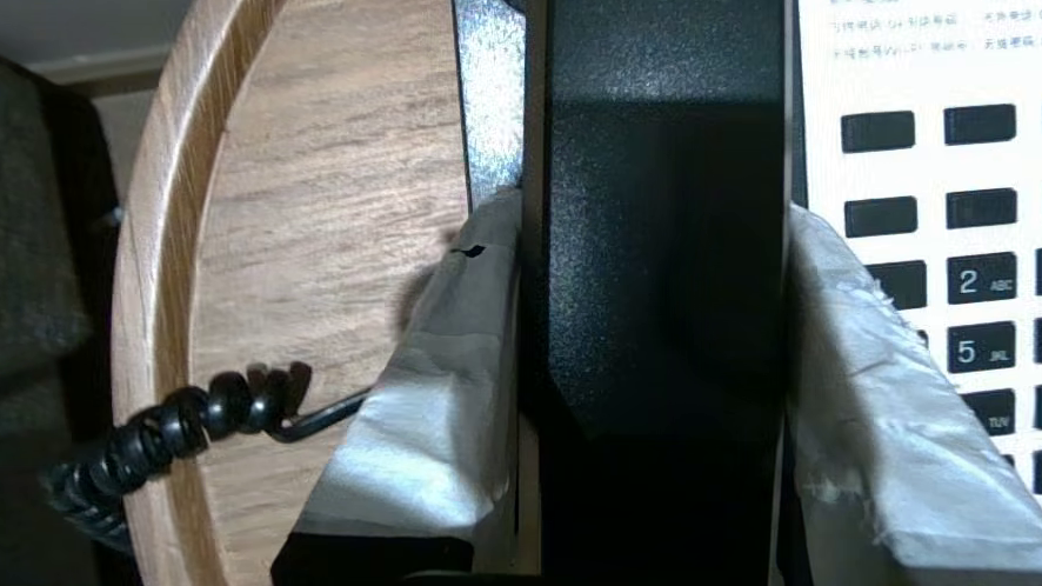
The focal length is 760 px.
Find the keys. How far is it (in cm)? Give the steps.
Location: (1009, 284)
Edges: (947, 281), (1015, 275)
Span in pixels = sqrt((1015 - 947)^2 + (281 - 275)^2) = 68 px
Real span: about 1.7 cm
Distance from the camera = focal length * real span / span in pixels = 760 * 1.7 / 68 = 19.0 cm
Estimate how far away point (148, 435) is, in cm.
18.8
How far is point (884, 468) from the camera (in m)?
0.068
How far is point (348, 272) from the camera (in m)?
0.204
